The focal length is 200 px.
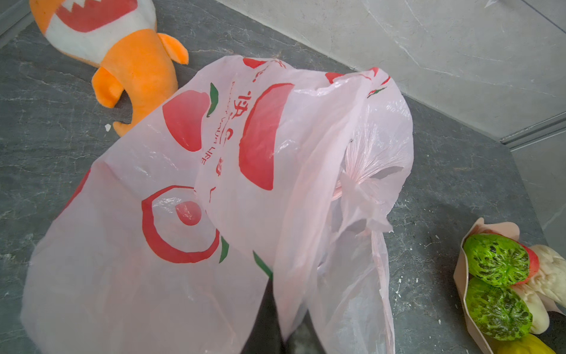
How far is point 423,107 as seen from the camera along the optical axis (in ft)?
1.734

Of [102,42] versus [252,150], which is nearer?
[252,150]

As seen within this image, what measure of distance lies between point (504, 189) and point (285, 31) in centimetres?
67.8

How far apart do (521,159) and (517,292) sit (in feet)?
1.797

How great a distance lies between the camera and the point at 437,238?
386 millimetres

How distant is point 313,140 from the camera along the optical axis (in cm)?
8.6

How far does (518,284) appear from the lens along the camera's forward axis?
334 mm

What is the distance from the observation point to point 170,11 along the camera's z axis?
0.355 m

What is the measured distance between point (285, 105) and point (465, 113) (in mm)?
739

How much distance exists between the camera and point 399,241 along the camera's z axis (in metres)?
0.353

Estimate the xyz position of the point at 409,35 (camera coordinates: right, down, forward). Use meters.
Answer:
(0.280, -0.292, 0.429)

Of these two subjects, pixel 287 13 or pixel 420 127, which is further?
pixel 420 127

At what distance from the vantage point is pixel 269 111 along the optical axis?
0.342ft

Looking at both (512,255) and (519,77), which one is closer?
(512,255)

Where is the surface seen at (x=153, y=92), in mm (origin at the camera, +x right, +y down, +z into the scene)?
(-161, -97, 244)

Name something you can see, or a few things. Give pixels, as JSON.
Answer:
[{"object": "pink plastic bag", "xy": [215, 184]}]

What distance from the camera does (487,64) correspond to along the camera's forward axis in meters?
0.457

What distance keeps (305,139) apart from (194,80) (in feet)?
0.454
